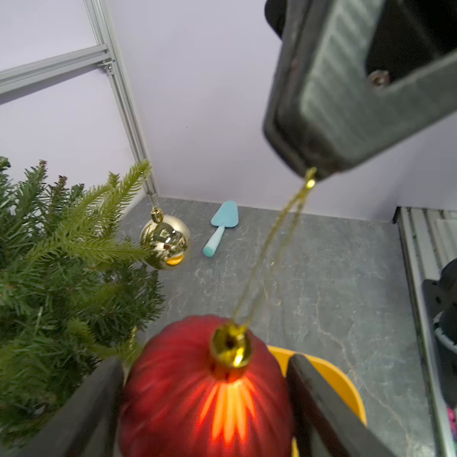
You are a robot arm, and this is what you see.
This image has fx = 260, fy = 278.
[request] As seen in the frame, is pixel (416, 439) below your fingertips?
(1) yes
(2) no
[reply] 1
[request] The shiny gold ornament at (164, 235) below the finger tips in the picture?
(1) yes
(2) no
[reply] 2
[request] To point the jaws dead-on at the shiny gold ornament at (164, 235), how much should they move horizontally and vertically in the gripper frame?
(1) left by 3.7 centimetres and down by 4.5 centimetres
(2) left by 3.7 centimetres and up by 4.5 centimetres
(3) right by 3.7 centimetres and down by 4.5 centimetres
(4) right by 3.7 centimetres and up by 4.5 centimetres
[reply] 1
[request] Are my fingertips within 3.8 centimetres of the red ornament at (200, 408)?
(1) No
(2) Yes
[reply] 2
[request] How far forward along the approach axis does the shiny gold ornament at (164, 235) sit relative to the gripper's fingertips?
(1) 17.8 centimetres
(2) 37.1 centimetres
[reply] 1
